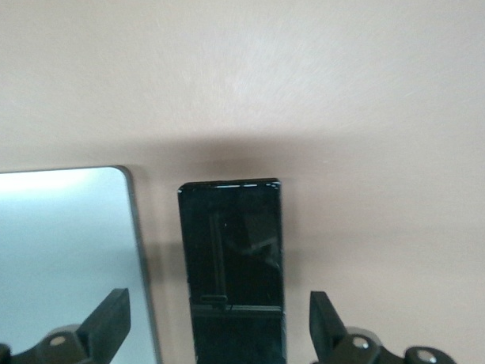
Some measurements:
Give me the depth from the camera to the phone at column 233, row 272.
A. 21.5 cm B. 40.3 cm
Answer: A. 21.5 cm
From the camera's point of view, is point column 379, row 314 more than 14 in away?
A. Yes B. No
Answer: B. No
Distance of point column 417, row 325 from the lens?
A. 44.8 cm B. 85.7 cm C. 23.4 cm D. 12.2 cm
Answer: C. 23.4 cm
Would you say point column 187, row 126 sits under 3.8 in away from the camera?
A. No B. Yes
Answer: A. No
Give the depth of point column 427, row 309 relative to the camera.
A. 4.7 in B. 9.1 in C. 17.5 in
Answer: B. 9.1 in
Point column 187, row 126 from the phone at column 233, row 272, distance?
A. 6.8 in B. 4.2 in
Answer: B. 4.2 in
